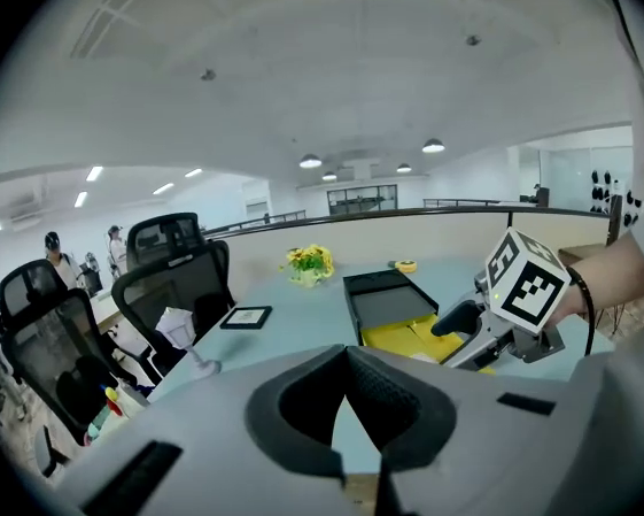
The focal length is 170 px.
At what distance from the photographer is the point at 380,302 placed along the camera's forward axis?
0.44 m

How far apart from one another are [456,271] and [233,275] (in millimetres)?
1281

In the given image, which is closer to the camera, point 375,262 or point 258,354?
point 258,354

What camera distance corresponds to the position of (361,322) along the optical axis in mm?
380

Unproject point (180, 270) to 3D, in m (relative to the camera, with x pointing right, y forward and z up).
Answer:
(-0.532, 0.567, -0.044)

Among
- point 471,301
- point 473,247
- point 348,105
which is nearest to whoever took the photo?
point 471,301

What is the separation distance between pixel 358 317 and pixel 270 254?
2.410ft

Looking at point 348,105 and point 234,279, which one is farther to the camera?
point 348,105

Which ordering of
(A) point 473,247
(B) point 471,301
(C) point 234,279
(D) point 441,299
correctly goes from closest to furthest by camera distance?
1. (B) point 471,301
2. (D) point 441,299
3. (A) point 473,247
4. (C) point 234,279

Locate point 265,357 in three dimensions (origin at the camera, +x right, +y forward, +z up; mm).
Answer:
(-145, 392, -247)

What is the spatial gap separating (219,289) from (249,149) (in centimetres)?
410.6

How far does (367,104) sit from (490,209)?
12.554ft

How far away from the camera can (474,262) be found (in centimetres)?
70.2

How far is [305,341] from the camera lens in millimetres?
431

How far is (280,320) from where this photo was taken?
542 millimetres

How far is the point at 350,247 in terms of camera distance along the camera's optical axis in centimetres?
89.8

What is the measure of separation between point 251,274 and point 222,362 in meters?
0.73

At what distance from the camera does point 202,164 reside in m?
2.59

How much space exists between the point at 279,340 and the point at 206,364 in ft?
0.65

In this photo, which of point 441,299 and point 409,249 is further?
point 409,249

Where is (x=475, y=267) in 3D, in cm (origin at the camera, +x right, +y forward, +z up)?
(74.0, 65.1, -4.2)

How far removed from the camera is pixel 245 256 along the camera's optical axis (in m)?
1.03

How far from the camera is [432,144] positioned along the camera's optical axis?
3.21 meters
